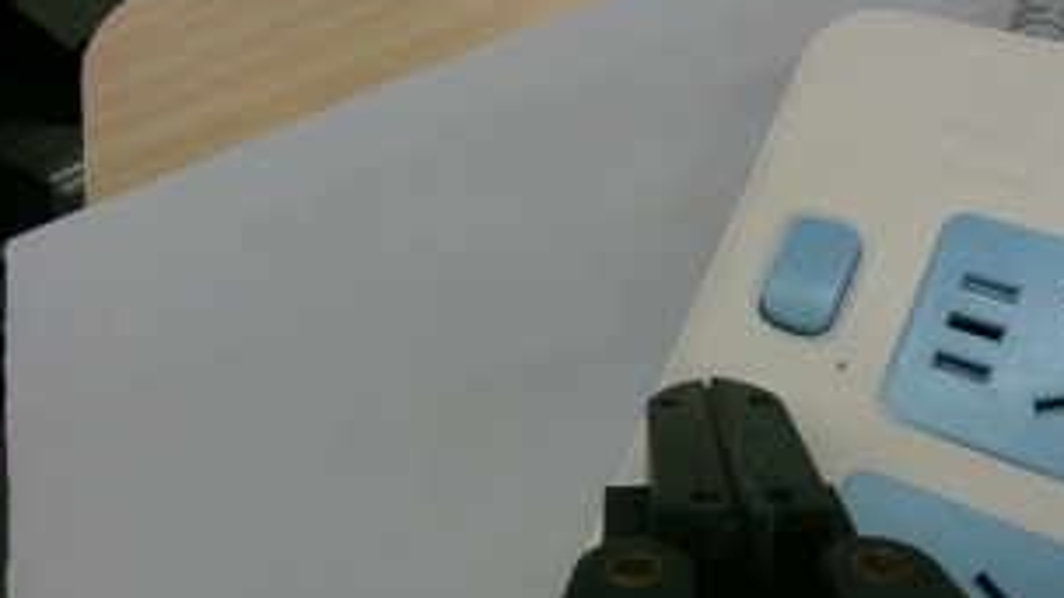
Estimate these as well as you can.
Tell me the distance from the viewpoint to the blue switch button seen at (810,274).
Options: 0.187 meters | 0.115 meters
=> 0.115 meters
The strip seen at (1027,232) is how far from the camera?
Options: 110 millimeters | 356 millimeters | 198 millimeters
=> 110 millimeters
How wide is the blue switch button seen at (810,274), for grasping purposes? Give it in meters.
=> 0.011 meters
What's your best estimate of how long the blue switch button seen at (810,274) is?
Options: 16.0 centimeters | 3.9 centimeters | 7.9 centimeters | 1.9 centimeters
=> 1.9 centimeters
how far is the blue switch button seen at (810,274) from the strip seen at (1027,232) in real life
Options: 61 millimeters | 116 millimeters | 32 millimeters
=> 32 millimeters
